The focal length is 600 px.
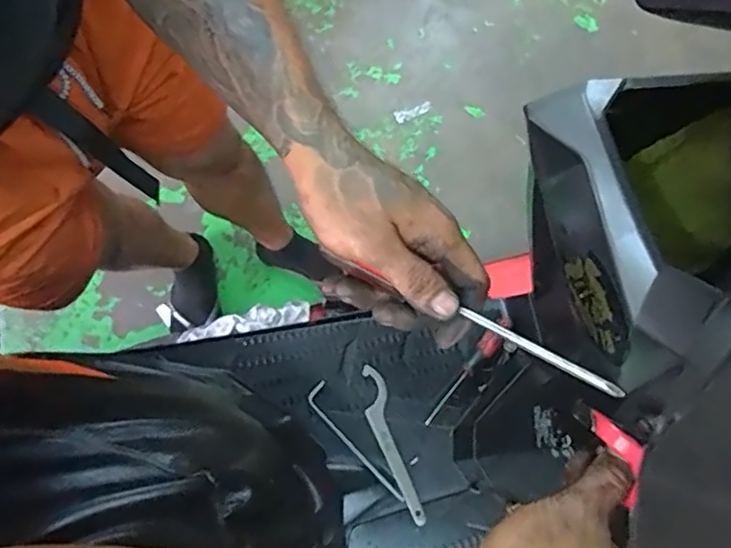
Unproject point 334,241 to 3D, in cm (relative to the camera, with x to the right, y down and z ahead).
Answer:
(-1.7, -1.8, 33.5)

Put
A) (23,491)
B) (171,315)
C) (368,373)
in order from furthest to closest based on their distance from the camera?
(171,315) > (368,373) > (23,491)

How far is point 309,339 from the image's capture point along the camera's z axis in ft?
2.412

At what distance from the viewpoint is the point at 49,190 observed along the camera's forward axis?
556 millimetres

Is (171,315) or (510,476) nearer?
(510,476)

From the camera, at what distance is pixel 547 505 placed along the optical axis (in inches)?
11.87

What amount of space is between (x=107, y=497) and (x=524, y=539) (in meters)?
0.201

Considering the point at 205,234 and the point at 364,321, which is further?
the point at 205,234

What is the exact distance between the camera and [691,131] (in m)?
0.371

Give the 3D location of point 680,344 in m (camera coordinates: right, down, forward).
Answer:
(0.178, 0.040, 0.336)

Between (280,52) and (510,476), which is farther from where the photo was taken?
(510,476)

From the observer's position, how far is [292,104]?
0.342 m

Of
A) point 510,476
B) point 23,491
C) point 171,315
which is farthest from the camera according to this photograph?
point 171,315

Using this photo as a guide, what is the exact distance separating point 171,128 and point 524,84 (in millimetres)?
974

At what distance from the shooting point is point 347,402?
72.2 cm

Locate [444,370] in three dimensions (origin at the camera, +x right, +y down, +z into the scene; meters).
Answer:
(0.097, 0.119, 0.741)

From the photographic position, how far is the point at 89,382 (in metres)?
0.383

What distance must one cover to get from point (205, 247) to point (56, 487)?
96.5 cm

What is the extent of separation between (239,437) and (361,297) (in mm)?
109

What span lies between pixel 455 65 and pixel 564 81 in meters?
0.260

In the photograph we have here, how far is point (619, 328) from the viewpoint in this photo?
35.7 cm

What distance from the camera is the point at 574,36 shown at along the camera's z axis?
1.428 meters

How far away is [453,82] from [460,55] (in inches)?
3.05
